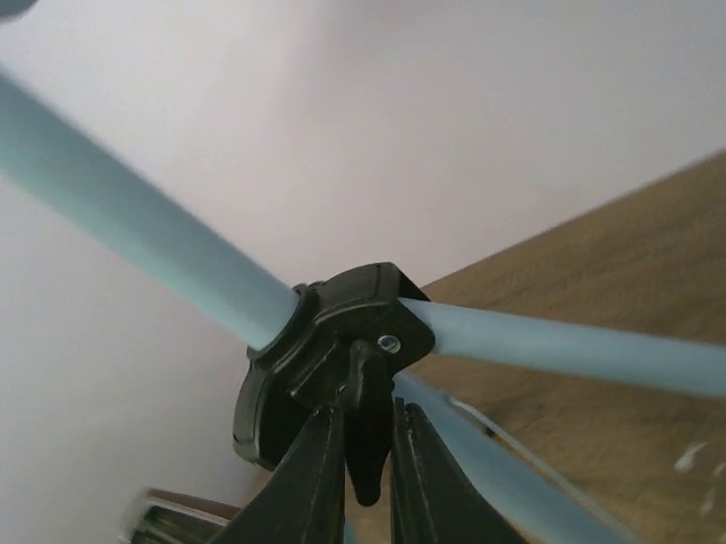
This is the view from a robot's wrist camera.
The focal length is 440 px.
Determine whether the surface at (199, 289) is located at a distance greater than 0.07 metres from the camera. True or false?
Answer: true
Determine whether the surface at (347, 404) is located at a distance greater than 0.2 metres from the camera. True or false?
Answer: false
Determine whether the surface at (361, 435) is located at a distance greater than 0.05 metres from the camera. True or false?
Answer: true
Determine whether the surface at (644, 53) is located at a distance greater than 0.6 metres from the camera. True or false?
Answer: false
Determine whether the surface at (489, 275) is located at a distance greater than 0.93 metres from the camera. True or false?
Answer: false
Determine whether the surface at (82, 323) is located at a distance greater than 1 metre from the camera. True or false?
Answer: false
